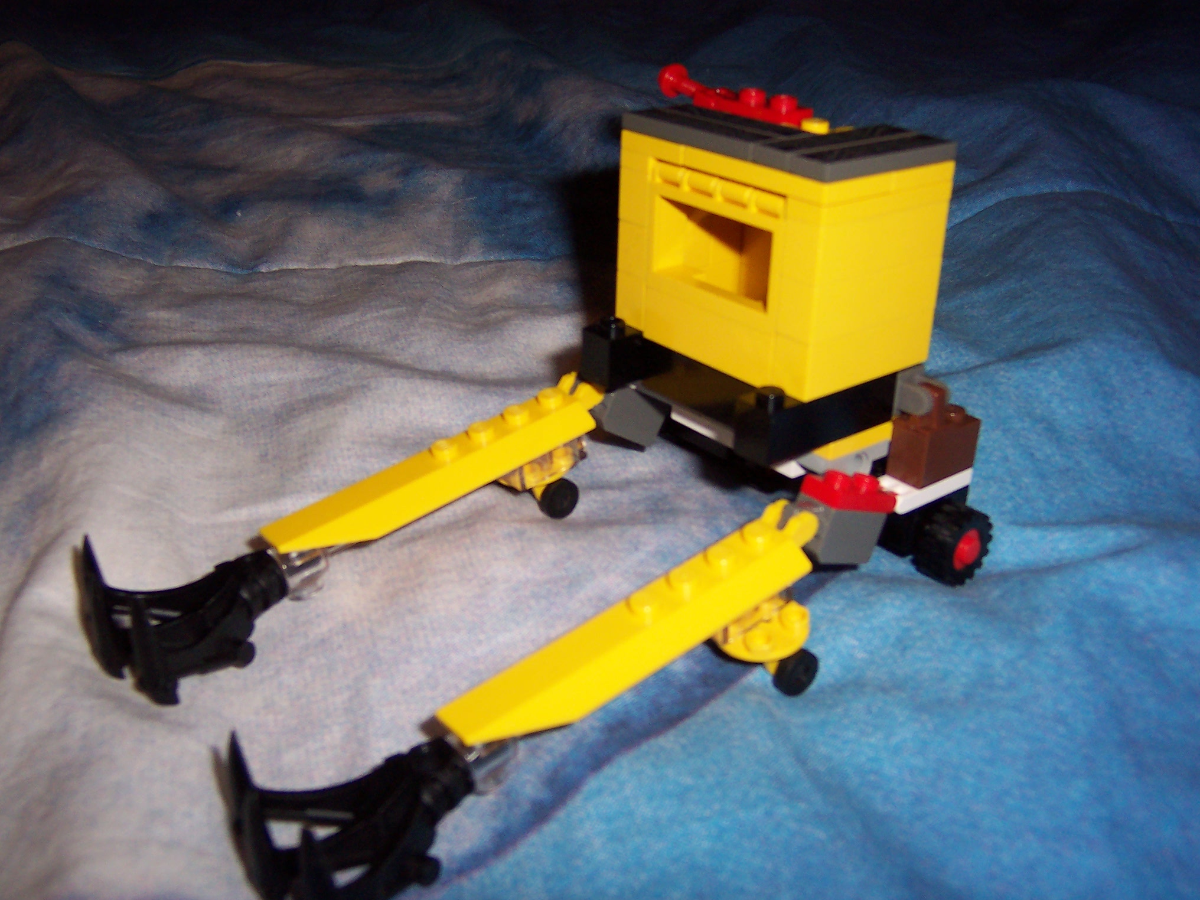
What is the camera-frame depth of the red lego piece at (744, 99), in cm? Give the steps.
Edge pixels: (658, 74), (810, 117)
Real size parallel to the image plane ~ 2.9 cm
Apparent size = sqrt((810 - 658)**2 + (117 - 74)**2) = 158 px
Focal length ~ 1250 px
Depth = focal length * real size / apparent size = 1250 * 2.9 / 158 = 22.9 cm
